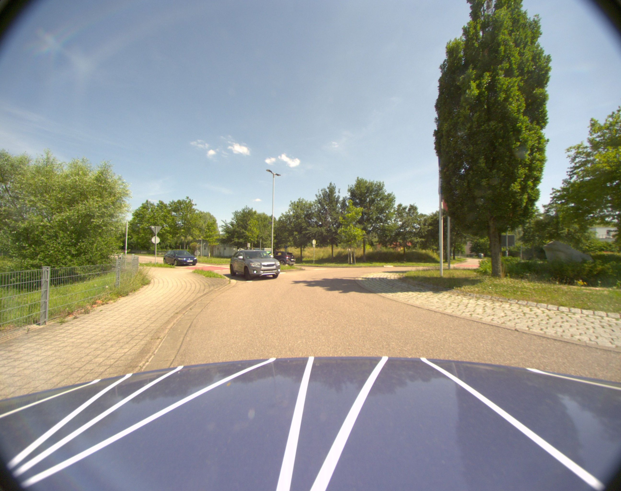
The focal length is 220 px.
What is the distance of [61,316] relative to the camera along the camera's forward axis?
15.9 ft

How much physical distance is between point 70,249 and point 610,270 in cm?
2248

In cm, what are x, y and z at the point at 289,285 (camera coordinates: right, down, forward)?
(-100, 171, 991)

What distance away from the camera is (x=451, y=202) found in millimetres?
7928

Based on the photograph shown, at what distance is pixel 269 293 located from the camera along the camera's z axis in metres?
8.11

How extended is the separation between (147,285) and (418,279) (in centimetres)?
1143

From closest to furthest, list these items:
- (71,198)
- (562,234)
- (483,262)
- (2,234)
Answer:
(483,262)
(2,234)
(71,198)
(562,234)

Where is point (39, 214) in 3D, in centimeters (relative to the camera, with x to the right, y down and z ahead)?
(-1425, -173, 1141)

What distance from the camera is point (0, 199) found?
412 inches

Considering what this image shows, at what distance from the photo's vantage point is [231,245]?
163ft

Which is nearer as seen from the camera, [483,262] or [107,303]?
[107,303]

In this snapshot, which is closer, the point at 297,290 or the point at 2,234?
the point at 297,290

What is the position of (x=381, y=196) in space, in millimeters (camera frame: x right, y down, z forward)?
(10079, -7412, 31381)

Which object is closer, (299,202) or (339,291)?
(339,291)

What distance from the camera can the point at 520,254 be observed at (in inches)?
1885

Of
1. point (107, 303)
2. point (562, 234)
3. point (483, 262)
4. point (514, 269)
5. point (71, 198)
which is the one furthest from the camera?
point (562, 234)

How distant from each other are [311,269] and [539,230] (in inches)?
1223

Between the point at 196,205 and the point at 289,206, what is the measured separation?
2231 centimetres

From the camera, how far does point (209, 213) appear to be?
2960 inches

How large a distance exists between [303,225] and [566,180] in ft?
87.8

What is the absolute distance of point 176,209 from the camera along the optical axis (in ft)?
142

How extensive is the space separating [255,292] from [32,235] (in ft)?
40.8

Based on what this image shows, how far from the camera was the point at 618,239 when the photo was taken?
1935cm
